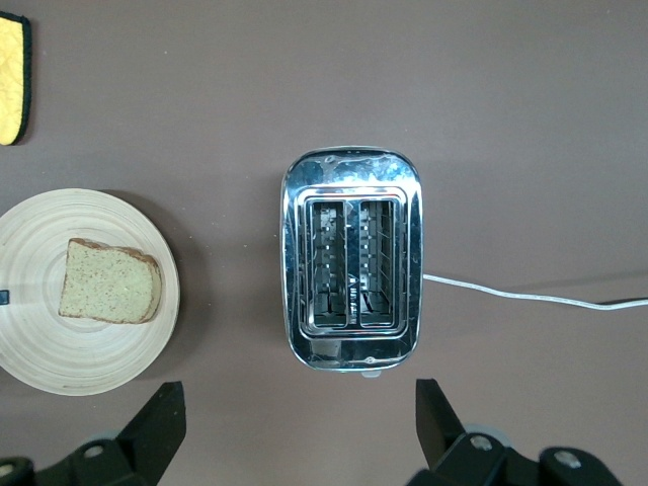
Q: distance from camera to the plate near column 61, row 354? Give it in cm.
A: 60.2 centimeters
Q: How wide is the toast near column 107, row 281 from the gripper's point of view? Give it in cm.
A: 14.2 centimeters
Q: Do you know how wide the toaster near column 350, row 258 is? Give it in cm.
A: 15.5 centimeters
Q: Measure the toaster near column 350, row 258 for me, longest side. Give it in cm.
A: 24.7 centimeters
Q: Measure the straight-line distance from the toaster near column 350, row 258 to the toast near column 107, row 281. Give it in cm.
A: 38.7 centimeters
